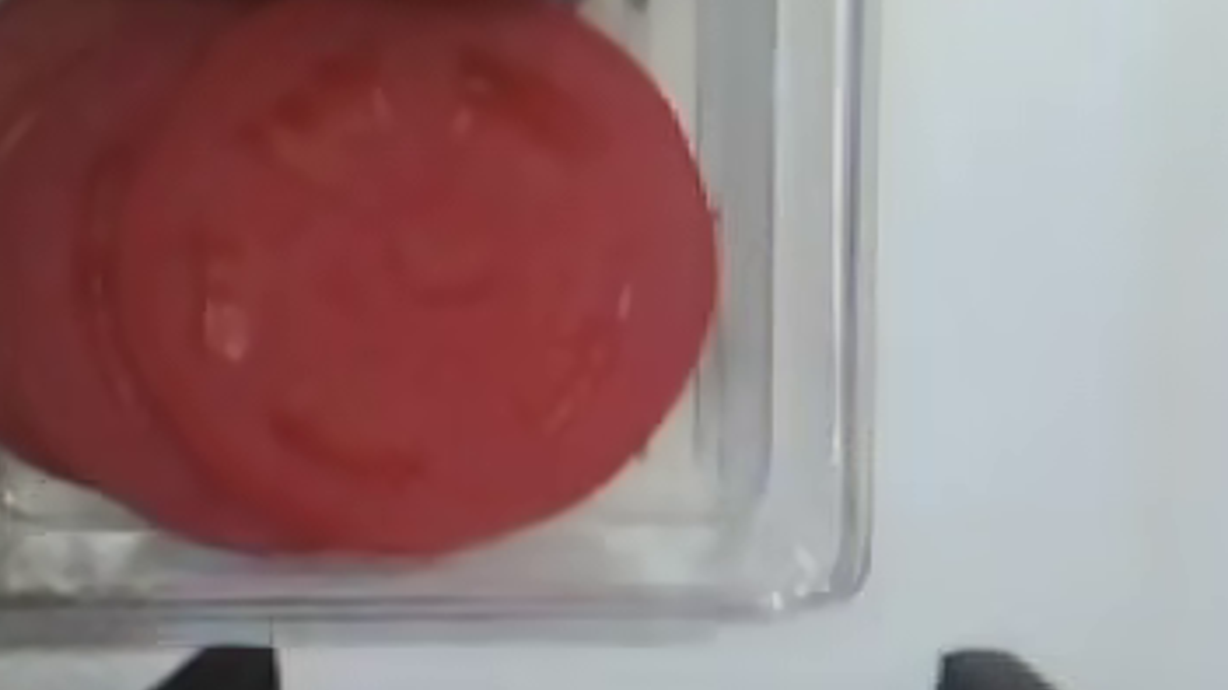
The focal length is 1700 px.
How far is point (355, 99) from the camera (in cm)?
22.9
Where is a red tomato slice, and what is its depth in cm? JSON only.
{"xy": [421, 271], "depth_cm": 23.3}
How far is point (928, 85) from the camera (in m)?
0.26
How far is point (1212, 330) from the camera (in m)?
0.26
